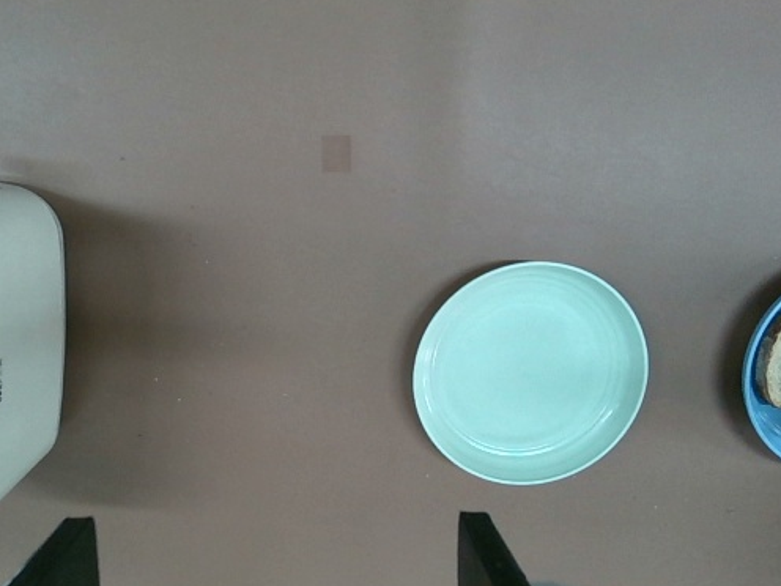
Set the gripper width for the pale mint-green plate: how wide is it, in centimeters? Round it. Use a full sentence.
To fit around the pale mint-green plate, the fingers should spread 20 centimeters.

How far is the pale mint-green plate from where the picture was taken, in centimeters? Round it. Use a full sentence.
The distance from the camera to the pale mint-green plate is 53 centimeters.

